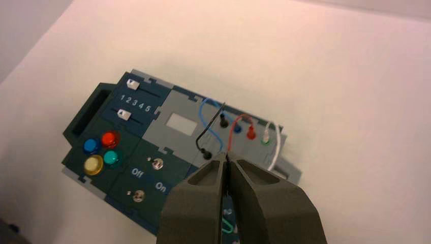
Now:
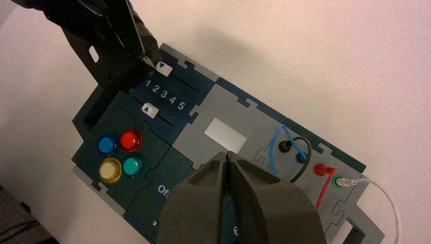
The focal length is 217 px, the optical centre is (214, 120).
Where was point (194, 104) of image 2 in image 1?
[157, 106]
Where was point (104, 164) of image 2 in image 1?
[88, 160]
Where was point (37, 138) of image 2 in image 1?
[30, 164]
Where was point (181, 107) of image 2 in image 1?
[148, 109]
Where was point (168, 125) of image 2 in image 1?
[138, 123]
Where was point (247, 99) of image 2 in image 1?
[195, 96]
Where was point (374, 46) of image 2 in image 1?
[290, 56]
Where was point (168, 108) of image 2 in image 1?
[138, 111]
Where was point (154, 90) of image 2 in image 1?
[127, 101]
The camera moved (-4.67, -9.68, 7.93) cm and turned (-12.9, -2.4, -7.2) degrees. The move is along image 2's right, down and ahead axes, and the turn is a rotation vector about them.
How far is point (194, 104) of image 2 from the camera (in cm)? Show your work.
In image 1: (157, 106)
Lens distortion: small
With the camera's turn undone = (157, 106) rotated by (12.9, 2.4, 7.2) degrees = (170, 49)
Parallax in y = 49 - 104 = -55 px
Pixels from centre = 49 - 120 = -71 px
Depth = (focal length * move down - pixels from centre * move ahead) / parallax = (217 * (-9.68) - (-71) * 7.93) / (-55) = (-2100.56 - (-563.03)) / (-55) = -1537.53 / (-55) = 28.0 cm
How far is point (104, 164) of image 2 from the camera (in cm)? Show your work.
In image 1: (88, 160)
Lens distortion: small
With the camera's turn undone = (88, 160) rotated by (12.9, 2.4, 7.2) degrees = (100, 95)
Parallax in y = 95 - 164 = -69 px
Pixels from centre = 95 - 120 = -25 px
Depth = (focal length * move down - pixels from centre * move ahead) / parallax = (217 * (-9.68) - (-25) * 7.93) / (-69) = (-2100.56 - (-198.25)) / (-69) = -1902.31 / (-69) = 27.6 cm
